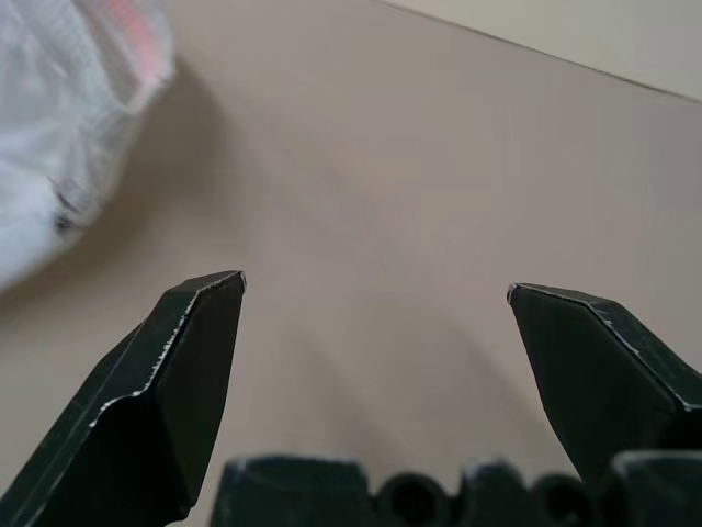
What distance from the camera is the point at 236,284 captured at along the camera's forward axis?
0.317 feet

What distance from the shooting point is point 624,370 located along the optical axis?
64 mm

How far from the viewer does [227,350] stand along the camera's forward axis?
88mm

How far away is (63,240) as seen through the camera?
0.198 m

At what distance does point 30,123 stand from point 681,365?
11.29 inches

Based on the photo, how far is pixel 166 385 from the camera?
0.059 metres

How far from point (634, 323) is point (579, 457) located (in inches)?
0.99

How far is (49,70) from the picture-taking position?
239mm

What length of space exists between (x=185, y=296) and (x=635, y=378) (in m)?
0.071

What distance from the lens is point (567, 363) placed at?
0.079 meters

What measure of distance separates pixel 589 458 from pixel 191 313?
0.070 metres

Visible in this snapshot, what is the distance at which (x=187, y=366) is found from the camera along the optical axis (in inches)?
2.57

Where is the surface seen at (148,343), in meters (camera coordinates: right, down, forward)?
(-0.029, 0.012, 0.063)

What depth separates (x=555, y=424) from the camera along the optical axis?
0.083m

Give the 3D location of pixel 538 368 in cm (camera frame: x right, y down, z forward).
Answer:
(4.0, 2.2, 9.0)

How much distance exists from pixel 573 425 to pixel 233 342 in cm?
6.8

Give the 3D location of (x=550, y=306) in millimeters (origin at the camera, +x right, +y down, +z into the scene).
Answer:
(40, 9, 85)
